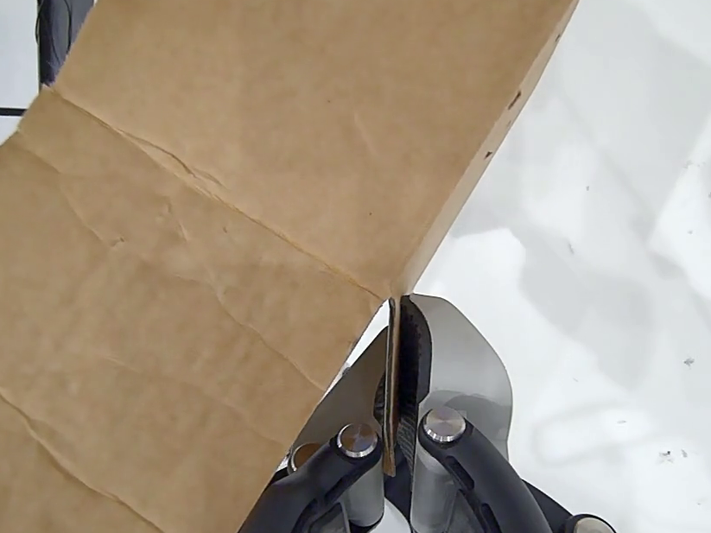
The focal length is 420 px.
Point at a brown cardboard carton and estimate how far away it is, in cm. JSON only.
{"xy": [296, 74], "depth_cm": 7.7}
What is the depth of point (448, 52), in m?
0.074
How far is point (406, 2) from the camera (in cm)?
7.3
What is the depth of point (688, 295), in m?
0.192
